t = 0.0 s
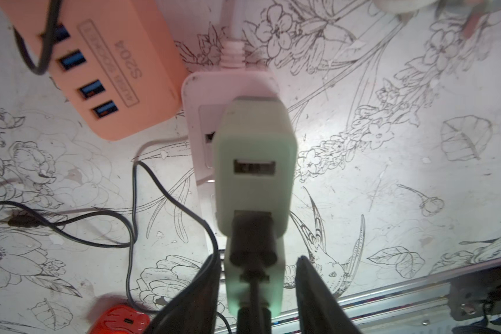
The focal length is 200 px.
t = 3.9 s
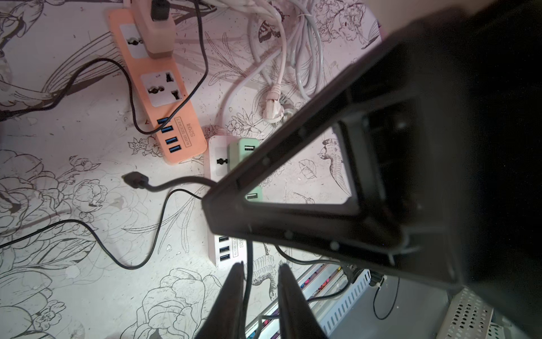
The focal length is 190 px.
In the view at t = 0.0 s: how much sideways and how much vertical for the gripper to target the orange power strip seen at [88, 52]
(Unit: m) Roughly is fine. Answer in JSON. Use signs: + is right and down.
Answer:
{"right_m": -0.07, "down_m": -0.09}
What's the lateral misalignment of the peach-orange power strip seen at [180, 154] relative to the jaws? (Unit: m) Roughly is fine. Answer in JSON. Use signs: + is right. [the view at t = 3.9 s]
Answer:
{"right_m": -0.09}
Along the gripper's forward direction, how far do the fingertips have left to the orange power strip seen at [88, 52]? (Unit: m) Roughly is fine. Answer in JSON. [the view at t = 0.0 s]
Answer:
{"answer_m": 0.03}
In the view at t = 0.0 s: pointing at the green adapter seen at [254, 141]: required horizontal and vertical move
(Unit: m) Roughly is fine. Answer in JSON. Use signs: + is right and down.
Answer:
{"right_m": 0.00, "down_m": -0.07}
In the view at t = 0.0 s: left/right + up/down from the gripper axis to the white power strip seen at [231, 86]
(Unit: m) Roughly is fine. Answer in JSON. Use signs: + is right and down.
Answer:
{"right_m": -0.01, "down_m": -0.07}
